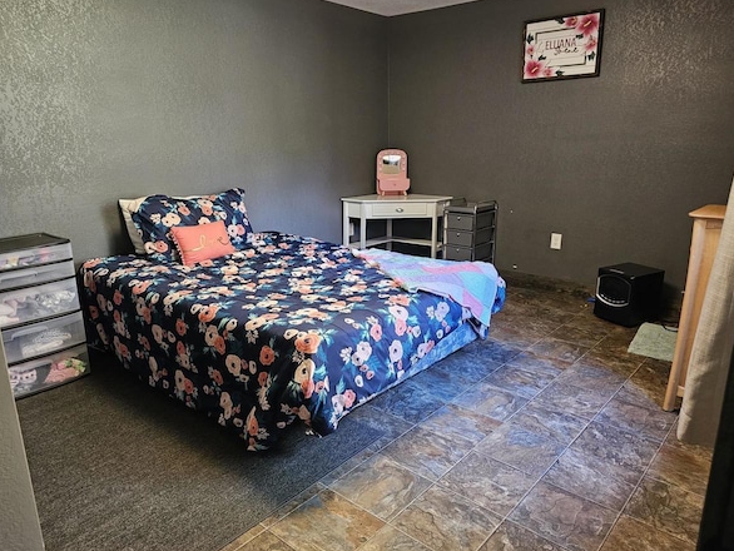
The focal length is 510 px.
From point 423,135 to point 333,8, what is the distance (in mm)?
1340

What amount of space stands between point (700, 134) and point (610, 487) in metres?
2.68

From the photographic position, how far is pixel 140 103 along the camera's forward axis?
126 inches

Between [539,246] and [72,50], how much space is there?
3567mm

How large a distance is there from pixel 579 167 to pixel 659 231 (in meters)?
0.75

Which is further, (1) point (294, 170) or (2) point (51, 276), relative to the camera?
(1) point (294, 170)

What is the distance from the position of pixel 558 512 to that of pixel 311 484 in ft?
2.86

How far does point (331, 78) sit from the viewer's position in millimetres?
4362

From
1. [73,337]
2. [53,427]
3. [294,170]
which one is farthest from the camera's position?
[294,170]

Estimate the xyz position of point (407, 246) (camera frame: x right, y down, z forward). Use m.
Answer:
(0.41, -0.29, 5.11)

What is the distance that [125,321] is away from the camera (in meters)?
2.65

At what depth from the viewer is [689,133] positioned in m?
3.47

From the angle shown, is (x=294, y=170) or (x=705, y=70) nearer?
(x=705, y=70)

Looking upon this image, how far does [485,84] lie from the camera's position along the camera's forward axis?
4.32 meters

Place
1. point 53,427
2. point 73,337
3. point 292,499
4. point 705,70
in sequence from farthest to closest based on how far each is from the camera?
1. point 705,70
2. point 73,337
3. point 53,427
4. point 292,499

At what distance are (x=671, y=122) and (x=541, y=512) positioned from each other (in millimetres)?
2977

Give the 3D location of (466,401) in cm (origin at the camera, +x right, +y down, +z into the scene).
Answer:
(49, 62, 251)

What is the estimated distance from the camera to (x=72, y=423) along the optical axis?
2304mm

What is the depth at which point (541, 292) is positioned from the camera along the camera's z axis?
14.0 feet

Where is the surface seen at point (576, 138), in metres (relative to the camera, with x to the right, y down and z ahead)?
(1.61, -1.06, 3.94)

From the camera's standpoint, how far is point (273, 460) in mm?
2039

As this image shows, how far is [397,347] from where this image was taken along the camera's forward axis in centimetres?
223

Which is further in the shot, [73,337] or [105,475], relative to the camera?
[73,337]
